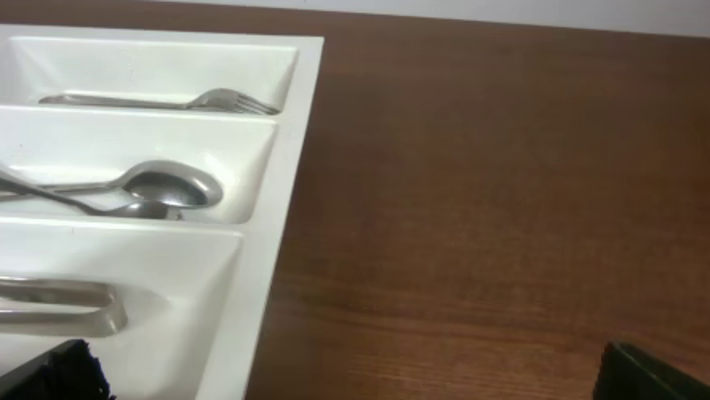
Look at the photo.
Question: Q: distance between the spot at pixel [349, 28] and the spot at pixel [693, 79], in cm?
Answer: 36.8 centimetres

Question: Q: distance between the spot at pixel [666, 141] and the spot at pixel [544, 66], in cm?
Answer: 15.0 centimetres

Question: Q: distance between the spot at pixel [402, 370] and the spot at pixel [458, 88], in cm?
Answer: 31.0 centimetres

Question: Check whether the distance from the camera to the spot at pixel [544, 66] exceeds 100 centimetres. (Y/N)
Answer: N

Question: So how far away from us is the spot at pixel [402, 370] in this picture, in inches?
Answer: 11.0 inches

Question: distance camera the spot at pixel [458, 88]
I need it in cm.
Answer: 50.5 centimetres

